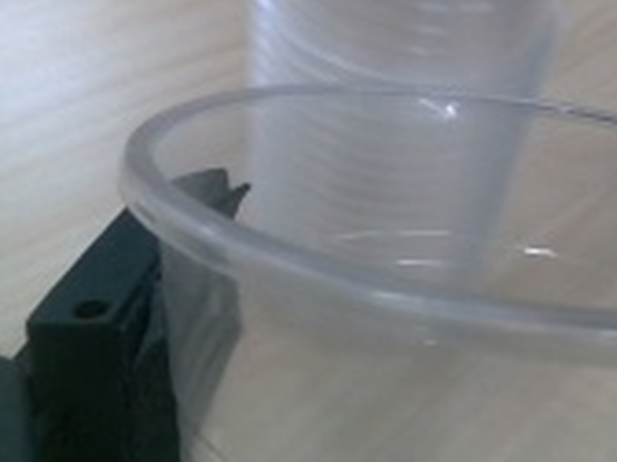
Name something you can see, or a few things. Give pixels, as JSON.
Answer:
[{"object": "single clear plastic cup", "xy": [497, 430]}]

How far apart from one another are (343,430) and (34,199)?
0.207 m

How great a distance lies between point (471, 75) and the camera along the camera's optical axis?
0.525ft

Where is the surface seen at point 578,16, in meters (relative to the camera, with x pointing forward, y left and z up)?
(0.359, -0.128, 0.101)

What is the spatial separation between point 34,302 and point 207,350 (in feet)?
0.549

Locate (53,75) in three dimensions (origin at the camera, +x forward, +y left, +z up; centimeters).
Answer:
(29.3, 9.0, 5.6)

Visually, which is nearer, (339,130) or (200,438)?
(200,438)

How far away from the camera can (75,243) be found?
239mm

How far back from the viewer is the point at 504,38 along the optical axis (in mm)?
159

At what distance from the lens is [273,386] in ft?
0.212

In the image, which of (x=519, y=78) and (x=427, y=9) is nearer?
(x=427, y=9)

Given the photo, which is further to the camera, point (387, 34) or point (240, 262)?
point (387, 34)

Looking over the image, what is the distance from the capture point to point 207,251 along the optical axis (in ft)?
0.209

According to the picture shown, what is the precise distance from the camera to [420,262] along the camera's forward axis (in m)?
0.132

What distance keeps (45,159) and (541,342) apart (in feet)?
0.762

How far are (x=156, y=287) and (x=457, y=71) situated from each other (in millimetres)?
98

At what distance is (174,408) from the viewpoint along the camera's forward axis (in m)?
0.080

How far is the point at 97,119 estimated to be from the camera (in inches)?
10.96
